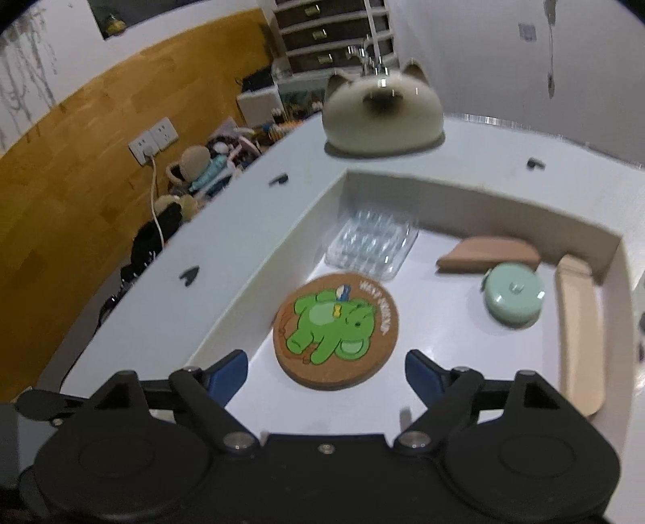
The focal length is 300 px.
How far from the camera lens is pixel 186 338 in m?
0.26

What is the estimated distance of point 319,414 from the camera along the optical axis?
0.19 m

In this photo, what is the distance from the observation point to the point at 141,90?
64.6 centimetres

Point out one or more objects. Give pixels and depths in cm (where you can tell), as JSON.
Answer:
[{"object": "clear plastic case", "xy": [371, 242]}, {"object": "brown wedge", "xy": [490, 252], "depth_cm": 21.3}, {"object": "pale wooden stick", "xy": [579, 335], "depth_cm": 15.2}, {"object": "mint round tape measure", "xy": [512, 298], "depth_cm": 18.6}, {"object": "green elephant", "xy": [337, 329], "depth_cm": 21.4}]

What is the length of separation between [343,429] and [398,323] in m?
0.08

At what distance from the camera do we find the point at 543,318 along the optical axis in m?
0.18

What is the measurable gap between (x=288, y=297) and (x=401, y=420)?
130 mm

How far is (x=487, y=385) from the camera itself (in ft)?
0.26

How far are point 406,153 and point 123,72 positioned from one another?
86.7 cm

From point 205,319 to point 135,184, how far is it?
0.76 metres

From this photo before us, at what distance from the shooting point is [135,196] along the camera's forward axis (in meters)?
0.77

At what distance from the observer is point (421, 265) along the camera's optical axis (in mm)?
241

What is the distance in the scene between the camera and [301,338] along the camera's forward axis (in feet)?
0.71

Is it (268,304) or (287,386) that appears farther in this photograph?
(268,304)

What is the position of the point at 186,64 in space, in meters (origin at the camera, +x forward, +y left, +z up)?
(0.727, 0.479, 0.720)

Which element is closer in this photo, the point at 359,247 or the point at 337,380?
the point at 337,380

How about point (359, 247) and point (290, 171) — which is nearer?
point (359, 247)

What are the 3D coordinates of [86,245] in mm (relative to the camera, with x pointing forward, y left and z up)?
(674, 721, 103)
